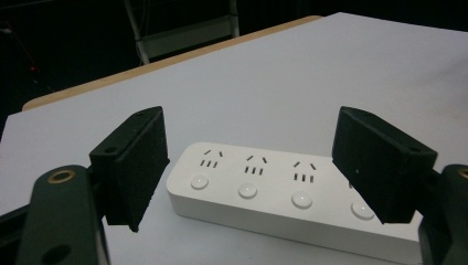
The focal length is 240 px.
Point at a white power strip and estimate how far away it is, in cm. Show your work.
Location: (279, 194)
Edge pixels: (290, 238), (308, 155)
Apparent size = √((308 - 290)² + (238 - 155)²) = 85 px
Physical size ≈ 7.3 cm
Distance from the camera = focal length × physical size / apparent size = 240 × 7.3 / 85 = 20.6 cm
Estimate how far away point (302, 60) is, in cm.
46.3
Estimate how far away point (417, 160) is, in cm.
7.2
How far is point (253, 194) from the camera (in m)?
0.19
